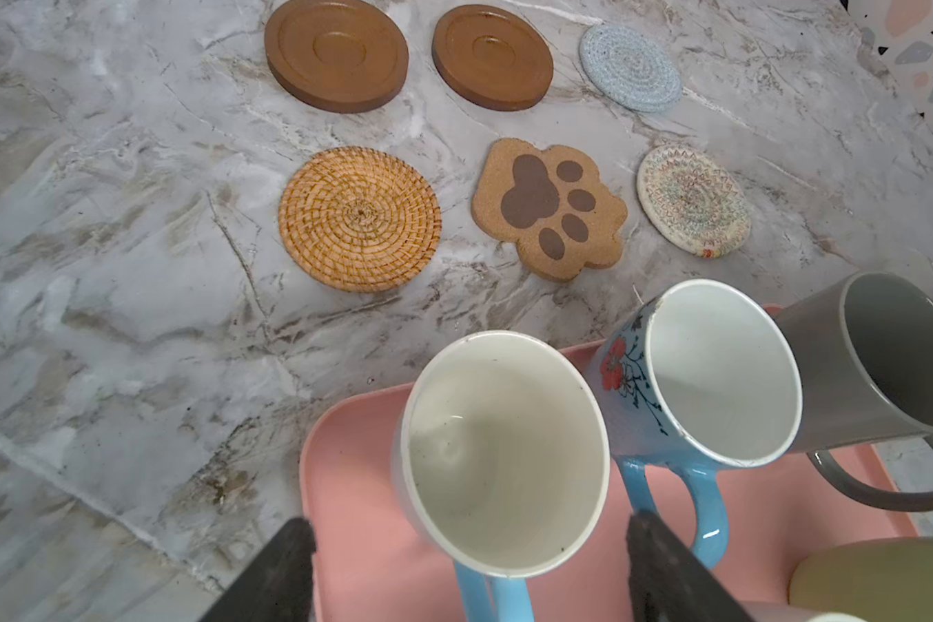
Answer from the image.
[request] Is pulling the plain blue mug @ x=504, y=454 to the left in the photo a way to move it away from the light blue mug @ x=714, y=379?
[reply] Yes
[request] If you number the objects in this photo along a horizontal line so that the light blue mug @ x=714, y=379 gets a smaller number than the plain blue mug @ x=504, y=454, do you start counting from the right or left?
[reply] Right
